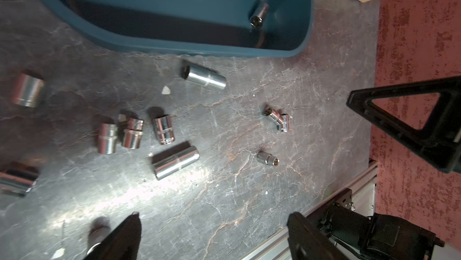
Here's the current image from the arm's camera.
depth to the small chrome socket at (266,158)	0.251 m.
gap fingertips the fat chrome socket at (134,132)	0.101 m.
sideways alignment to the small chrome socket at (266,158)	0.076 m to the right.
